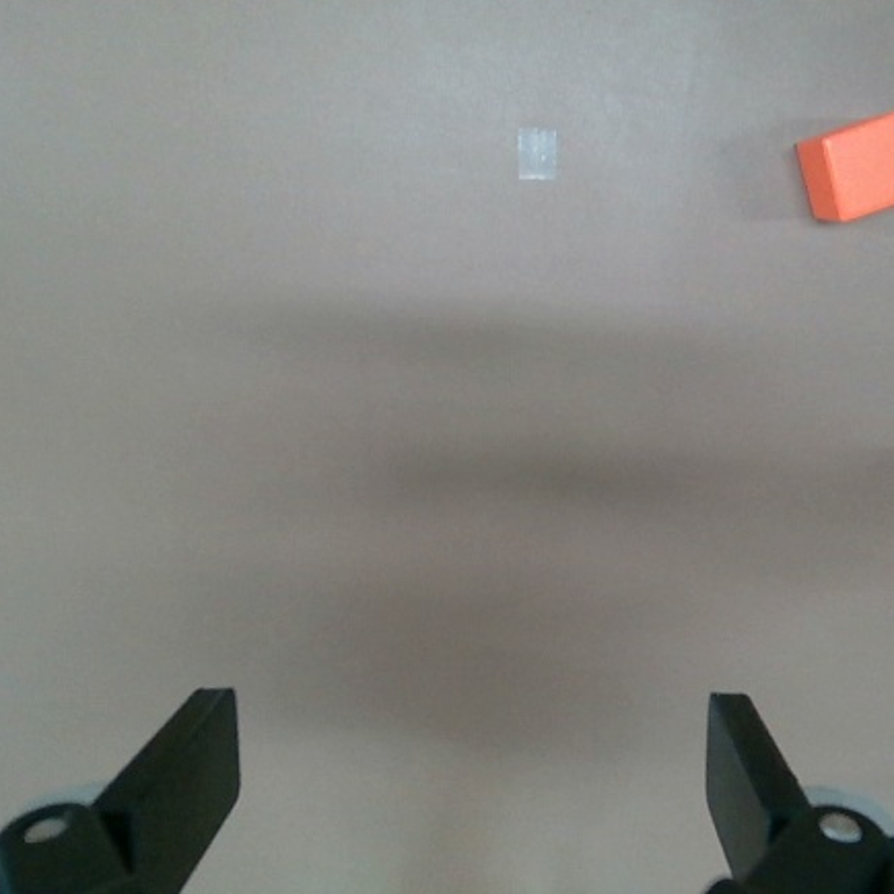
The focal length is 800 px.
1. Is the target, the orange cube, left or right of where the fingers are?
right
2. Along the approach direction, how far is the orange cube past the fingertips in mm?
Roughly 305 millimeters.
3. Up or down in my own frame, to aim at the orange cube?
Up, in the image.
